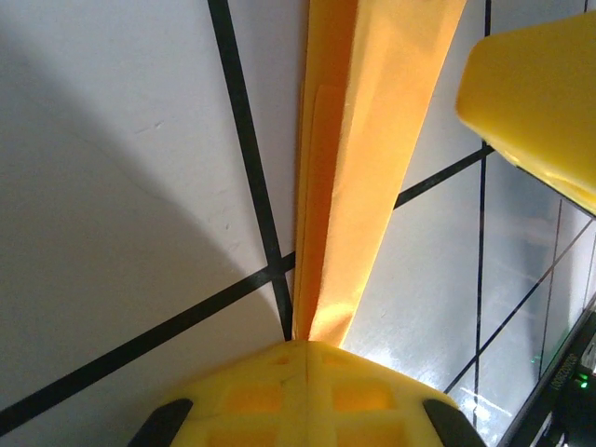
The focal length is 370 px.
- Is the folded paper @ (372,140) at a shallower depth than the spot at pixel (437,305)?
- yes
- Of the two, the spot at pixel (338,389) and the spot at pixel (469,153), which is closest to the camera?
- the spot at pixel (338,389)
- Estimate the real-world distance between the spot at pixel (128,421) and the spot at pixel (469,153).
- 12.9 cm
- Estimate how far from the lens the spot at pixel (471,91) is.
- 7.2 cm
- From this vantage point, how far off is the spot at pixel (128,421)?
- 6.8 cm
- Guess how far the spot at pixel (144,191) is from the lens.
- 6.2 cm
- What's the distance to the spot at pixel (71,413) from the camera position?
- 6.1 cm
